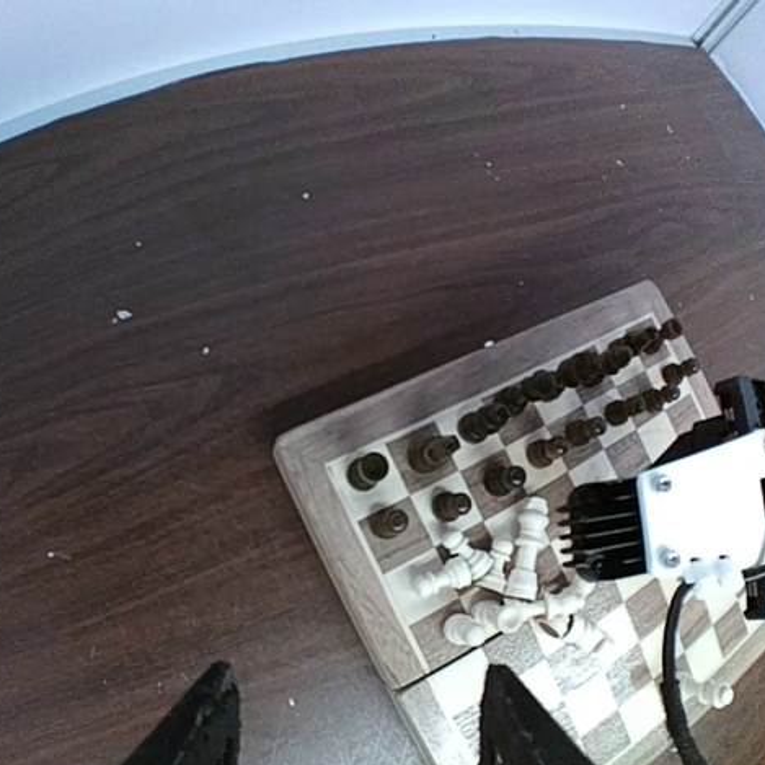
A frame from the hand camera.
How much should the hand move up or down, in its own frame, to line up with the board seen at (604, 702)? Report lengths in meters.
0.183 meters down.
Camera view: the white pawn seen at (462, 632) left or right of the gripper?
Right.
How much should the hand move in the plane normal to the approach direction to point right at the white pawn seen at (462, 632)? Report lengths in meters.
0.051 meters right, then 0.123 meters down.
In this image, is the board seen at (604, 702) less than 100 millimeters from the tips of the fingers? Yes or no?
No.
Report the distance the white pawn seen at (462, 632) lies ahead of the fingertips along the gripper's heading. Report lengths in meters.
Approx. 0.127 meters.
